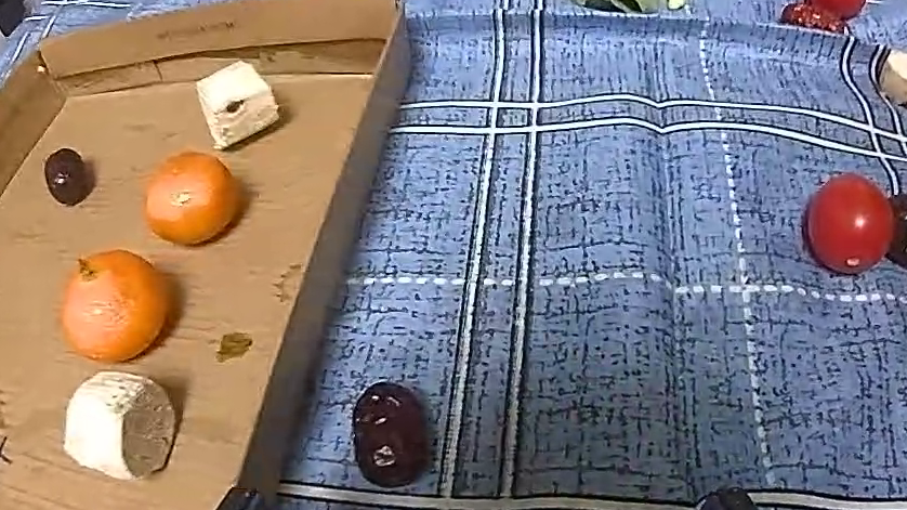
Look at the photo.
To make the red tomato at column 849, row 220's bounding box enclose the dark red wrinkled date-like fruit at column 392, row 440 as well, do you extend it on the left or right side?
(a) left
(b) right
a
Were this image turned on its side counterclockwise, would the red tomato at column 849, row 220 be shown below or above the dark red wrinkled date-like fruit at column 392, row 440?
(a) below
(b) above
b
